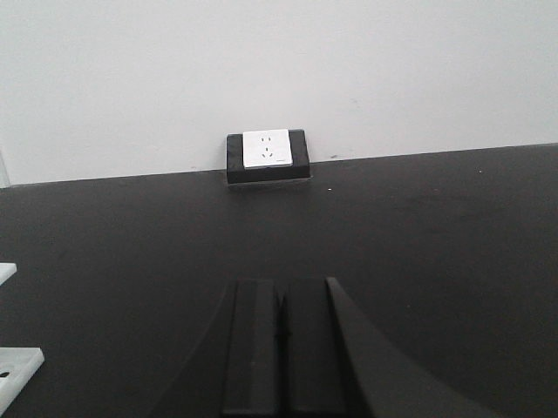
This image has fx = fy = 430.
- From this vantage point, how far off is pixel (137, 320)? (in centimetres) Round it.
- ~40 cm
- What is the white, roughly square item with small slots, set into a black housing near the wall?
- It appears to be an electrical socket plate.
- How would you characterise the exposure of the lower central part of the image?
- It is very dark, with little detail discernible in the black parts there.
- what depth is the black block at pixel (299, 155) at
(in centimetres) Round it.
- ~75 cm
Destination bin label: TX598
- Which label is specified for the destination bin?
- TX598
- Checking: how far is pixel (375, 38) from my camera right now? (in centimetres) Round it.
- ~76 cm
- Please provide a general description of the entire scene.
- The photo shows a largely bare, dark surface in front of a plain, pale wall. A black, block-shaped housing with a white socket plate stands at the far edge of the surface, and white objects are partly visible at the left edge. Dark parts, probably belonging to the gripper, extend into view from the bottom.
